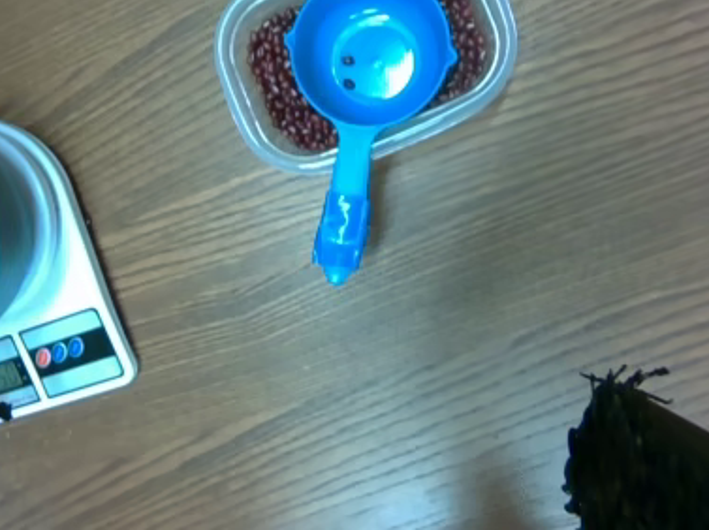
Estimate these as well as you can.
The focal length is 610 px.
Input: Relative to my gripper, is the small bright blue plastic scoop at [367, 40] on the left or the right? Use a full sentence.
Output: From the hand's current position, the small bright blue plastic scoop at [367, 40] is to the right.
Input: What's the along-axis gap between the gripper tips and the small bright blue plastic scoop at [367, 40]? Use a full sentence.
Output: In the pointing direction, the distance still to close between the jaws and the small bright blue plastic scoop at [367, 40] is 0.304 m.
